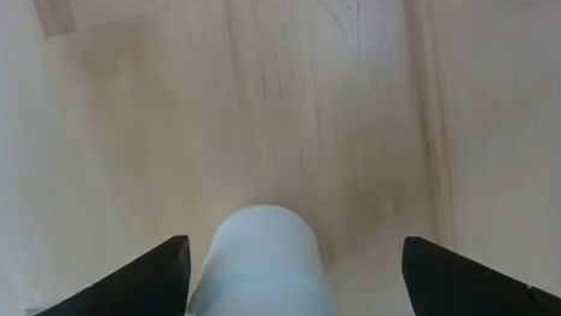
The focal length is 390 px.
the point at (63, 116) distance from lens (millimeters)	134
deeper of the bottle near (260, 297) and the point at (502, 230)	point at (502, 230)
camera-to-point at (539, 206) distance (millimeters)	144
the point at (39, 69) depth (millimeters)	131
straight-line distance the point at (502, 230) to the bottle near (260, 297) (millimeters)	106
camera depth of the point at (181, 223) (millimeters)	142
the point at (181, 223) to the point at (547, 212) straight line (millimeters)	133
